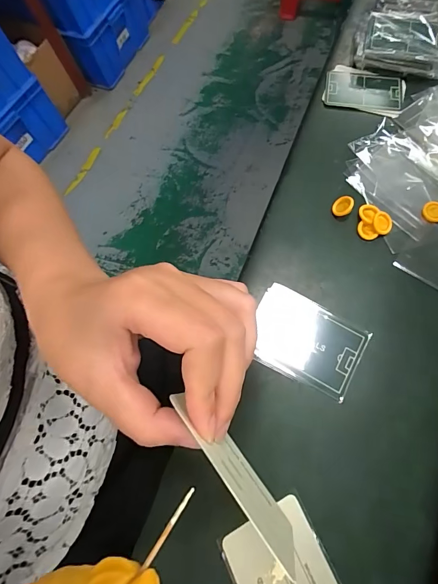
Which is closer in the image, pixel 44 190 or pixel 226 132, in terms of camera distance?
pixel 44 190

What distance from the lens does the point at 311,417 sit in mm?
251

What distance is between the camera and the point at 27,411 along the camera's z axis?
0.324 meters

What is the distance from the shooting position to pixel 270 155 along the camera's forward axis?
3.926ft

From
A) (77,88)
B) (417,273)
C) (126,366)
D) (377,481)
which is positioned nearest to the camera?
(126,366)

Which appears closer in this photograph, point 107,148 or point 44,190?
point 44,190

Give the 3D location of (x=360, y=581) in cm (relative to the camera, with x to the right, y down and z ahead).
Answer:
(8.8, 17.3, 21.7)

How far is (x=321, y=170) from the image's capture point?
0.314 meters

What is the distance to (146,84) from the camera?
143.9cm

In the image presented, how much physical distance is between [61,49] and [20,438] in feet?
4.839

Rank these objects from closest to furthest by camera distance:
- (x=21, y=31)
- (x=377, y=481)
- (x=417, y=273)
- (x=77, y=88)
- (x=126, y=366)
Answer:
1. (x=126, y=366)
2. (x=377, y=481)
3. (x=417, y=273)
4. (x=21, y=31)
5. (x=77, y=88)

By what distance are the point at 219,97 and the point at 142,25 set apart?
1.836 feet

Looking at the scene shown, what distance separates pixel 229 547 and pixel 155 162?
4.132ft

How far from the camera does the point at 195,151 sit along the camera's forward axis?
4.214 feet

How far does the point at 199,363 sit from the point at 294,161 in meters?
0.253

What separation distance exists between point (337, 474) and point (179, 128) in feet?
4.511

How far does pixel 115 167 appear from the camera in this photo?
4.257ft

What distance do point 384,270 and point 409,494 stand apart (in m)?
0.161

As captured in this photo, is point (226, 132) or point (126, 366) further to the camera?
point (226, 132)

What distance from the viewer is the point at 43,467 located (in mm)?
330

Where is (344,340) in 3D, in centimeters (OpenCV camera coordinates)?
(10.1, 3.6, 26.3)

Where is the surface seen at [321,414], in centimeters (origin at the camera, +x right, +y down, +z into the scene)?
(7.7, 8.7, 25.1)

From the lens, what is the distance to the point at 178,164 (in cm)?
127.5
